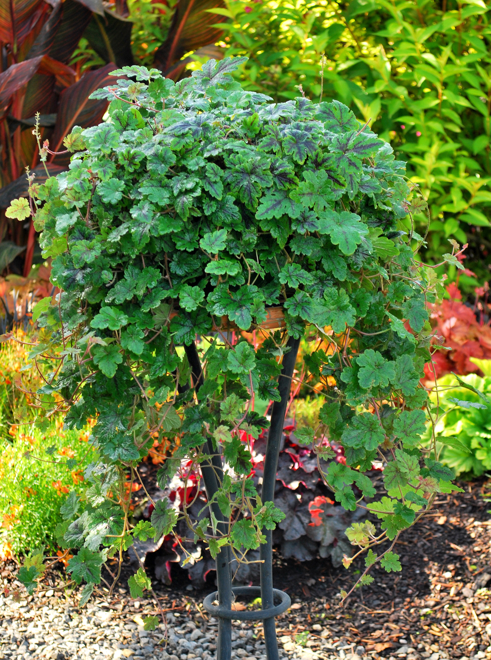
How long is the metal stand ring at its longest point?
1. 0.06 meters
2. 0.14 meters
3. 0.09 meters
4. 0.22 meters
2
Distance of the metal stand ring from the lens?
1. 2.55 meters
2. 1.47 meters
2
